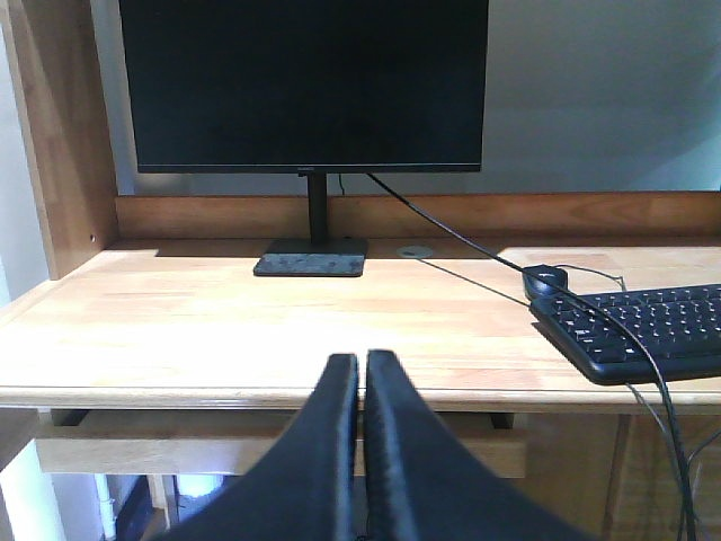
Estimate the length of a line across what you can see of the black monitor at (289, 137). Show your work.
Actual span ≈ 53.7 cm
Edge pixels: (135, 137), (480, 137)
Apparent span = 480 - 135 = 345 px
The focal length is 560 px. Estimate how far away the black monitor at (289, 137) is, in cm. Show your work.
Distance = focal length × actual span / apparent span = 560 × 53.7 / 345 = 87.2 cm
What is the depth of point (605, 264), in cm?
91.5
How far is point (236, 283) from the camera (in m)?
0.849
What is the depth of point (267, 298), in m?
0.794
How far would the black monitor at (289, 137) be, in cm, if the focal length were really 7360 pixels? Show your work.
Distance = focal length × actual span / apparent span = 7360 × 53.7 / 345 = 1145.6 cm
